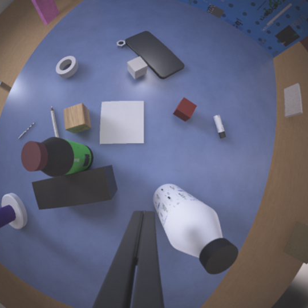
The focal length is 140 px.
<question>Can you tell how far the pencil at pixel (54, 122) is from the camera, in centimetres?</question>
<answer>about 24.0 cm</answer>
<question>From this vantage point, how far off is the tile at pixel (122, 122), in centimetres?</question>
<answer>about 26.2 cm</answer>
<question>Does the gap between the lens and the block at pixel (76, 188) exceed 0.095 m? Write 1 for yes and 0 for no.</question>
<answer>1</answer>
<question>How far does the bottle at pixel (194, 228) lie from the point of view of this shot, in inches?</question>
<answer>about 4.5 in</answer>
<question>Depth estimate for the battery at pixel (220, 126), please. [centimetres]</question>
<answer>about 27.5 cm</answer>
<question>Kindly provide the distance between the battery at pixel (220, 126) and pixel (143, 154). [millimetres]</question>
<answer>about 167 mm</answer>
